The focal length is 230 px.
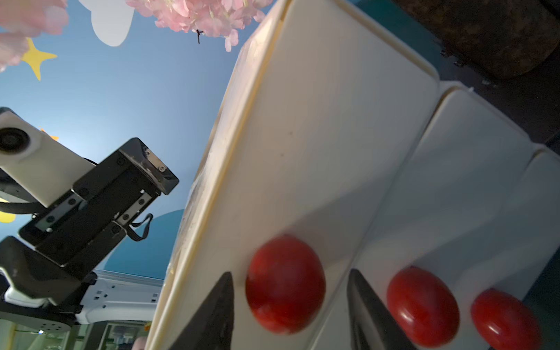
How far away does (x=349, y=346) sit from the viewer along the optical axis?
12.2 centimetres

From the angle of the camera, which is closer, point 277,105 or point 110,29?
point 277,105

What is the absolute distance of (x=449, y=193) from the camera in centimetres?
10.4

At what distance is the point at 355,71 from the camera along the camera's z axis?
7.7cm

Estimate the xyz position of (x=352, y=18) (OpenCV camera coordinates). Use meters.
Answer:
(0.023, -0.047, 0.071)

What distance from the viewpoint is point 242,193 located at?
8.5cm

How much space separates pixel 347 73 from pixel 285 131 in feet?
0.091

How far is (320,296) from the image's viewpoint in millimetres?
83

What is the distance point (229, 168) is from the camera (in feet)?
0.267

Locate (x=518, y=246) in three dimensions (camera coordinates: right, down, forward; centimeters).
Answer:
(13.1, 3.7, 12.7)

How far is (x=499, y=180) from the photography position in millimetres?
108

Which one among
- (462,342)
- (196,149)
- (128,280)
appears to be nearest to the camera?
(462,342)

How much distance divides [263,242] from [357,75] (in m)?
0.067

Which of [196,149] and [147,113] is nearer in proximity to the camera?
[147,113]

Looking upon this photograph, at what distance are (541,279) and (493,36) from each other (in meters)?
0.169

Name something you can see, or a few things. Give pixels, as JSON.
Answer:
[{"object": "top red knob", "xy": [285, 284]}]

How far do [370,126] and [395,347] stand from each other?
2.48 inches

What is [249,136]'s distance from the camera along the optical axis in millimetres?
79
